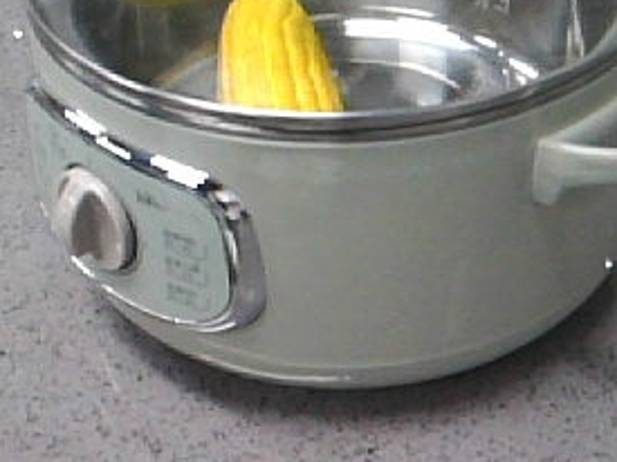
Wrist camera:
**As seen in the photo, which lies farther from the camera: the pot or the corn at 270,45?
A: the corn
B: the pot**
A

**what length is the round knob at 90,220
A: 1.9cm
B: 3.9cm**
B

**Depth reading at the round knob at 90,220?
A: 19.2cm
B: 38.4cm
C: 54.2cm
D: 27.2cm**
B

